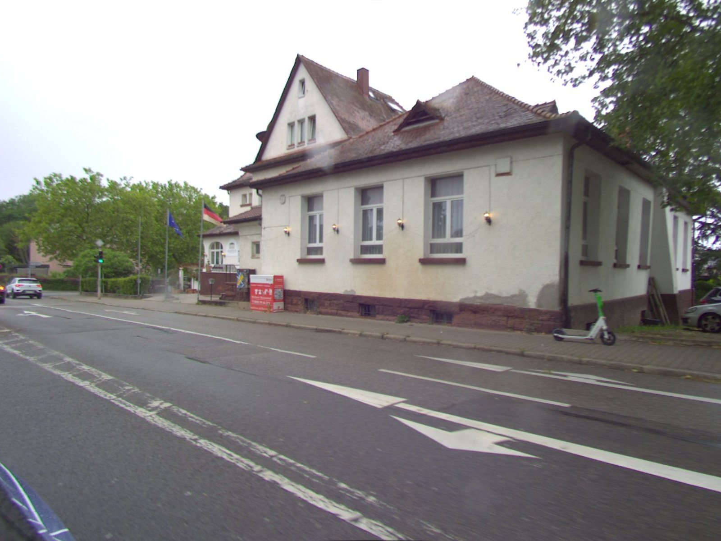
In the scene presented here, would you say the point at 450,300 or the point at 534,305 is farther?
the point at 450,300

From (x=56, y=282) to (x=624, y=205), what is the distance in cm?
6466

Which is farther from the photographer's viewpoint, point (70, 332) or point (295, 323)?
point (295, 323)

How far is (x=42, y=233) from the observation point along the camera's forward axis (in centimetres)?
3843

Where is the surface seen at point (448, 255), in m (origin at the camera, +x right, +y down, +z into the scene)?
(2.61, -0.43, 13.19)

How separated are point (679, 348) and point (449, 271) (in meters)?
5.87

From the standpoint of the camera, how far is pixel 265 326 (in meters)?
14.3

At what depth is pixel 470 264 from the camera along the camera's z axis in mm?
12369

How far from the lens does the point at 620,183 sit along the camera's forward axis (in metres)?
13.8

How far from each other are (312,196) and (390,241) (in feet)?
16.0

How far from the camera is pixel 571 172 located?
1071 cm

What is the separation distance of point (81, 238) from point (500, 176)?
1588 inches

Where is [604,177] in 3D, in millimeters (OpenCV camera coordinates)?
(7030, -2598, 12677)

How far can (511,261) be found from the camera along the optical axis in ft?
37.8

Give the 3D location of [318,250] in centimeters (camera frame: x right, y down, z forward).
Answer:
(-164, -76, 1776)

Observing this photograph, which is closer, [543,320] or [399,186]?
[543,320]

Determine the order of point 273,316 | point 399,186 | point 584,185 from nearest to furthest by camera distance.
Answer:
point 584,185 < point 399,186 < point 273,316

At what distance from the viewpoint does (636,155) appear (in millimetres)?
13120

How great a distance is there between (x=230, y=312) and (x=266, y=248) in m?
3.00

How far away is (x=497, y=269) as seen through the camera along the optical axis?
11814mm

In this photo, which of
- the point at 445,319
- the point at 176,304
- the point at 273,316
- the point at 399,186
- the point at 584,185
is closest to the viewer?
the point at 584,185

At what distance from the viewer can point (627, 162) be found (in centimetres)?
1365

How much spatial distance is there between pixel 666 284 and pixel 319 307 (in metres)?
13.3
